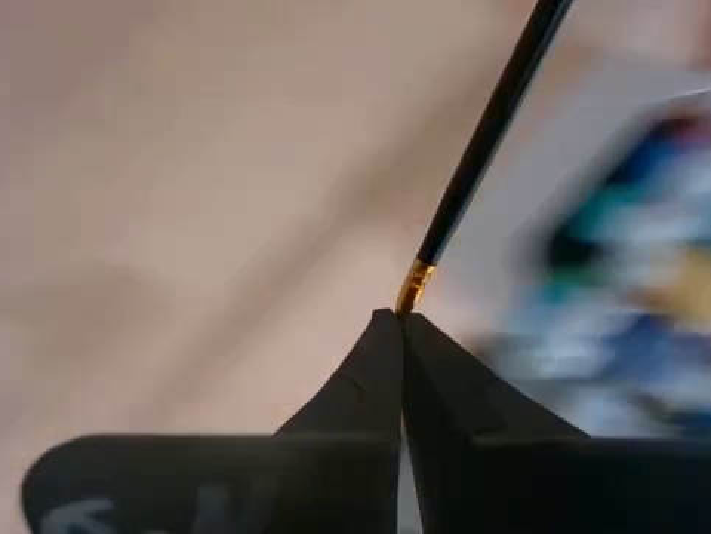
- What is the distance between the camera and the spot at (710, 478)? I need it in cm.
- approximately 3.4 centimeters
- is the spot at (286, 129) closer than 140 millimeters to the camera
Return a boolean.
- false
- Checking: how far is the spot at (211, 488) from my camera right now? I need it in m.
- approximately 0.035 meters
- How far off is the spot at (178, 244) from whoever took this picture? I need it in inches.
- approximately 7.7 inches
